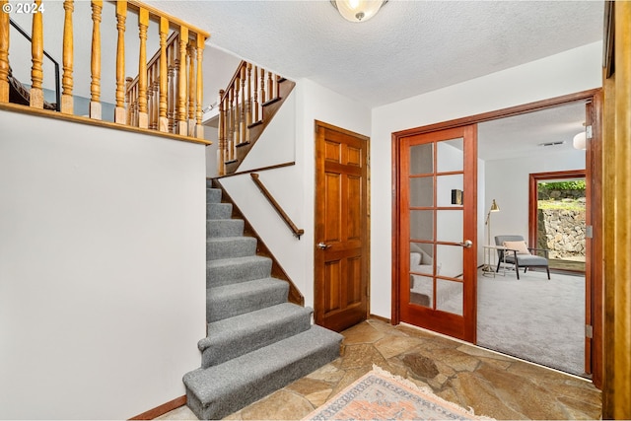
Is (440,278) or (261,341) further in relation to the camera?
(440,278)

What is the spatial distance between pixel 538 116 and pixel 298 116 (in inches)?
131

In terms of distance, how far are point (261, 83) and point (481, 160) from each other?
19.1 ft

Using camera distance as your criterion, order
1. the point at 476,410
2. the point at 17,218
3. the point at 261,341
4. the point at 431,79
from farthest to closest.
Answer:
the point at 431,79
the point at 261,341
the point at 476,410
the point at 17,218

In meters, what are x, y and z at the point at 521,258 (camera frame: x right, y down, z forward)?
(4.02, 0.94, 5.46)

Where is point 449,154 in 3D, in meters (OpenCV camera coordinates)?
(1.40, -0.59, 2.94)

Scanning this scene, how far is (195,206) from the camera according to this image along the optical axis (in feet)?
6.57

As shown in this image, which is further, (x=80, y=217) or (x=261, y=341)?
(x=261, y=341)

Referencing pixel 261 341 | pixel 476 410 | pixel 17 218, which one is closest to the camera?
pixel 17 218

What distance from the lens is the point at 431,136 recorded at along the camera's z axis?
9.91 feet

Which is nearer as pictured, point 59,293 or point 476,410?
point 59,293

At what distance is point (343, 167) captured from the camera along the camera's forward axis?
3.13 meters

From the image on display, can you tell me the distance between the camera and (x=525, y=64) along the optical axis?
95.7 inches

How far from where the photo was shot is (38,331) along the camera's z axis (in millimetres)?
1448

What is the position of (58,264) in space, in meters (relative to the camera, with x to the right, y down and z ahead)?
(-1.39, 0.29, 1.51)

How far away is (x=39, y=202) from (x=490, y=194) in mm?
7910

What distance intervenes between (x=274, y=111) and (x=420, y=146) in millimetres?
1671

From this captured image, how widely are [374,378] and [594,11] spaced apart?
292cm

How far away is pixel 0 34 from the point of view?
1360mm

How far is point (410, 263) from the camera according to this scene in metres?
3.18

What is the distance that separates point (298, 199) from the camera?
2805mm

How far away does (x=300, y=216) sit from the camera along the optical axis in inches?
109

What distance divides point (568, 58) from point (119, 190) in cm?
343
